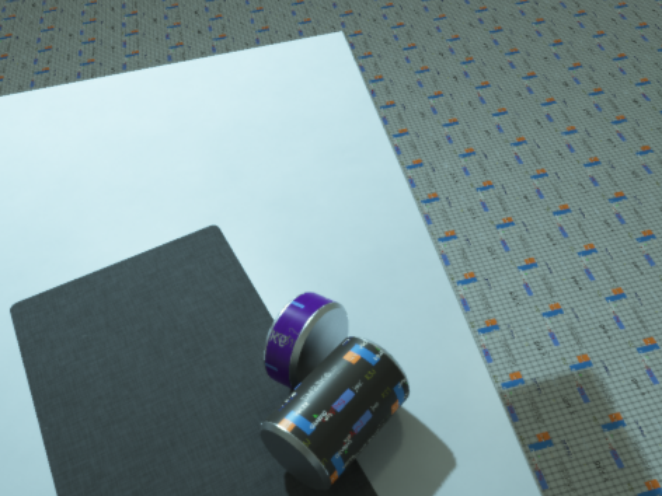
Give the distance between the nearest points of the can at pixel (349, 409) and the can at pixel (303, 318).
6 millimetres

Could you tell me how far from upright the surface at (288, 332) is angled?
61 deg

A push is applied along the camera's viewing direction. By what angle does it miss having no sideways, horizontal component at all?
46 deg

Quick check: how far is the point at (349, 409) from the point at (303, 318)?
90 millimetres

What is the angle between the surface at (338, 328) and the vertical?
0 deg

